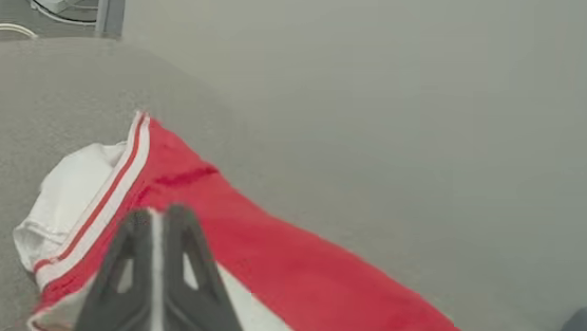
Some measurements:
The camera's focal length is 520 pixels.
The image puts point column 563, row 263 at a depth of 66 cm.
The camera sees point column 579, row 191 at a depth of 63 cm.
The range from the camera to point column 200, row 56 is 94 cm.
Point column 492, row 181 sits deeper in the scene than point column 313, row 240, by 37 cm.
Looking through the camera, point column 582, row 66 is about 60 cm away.
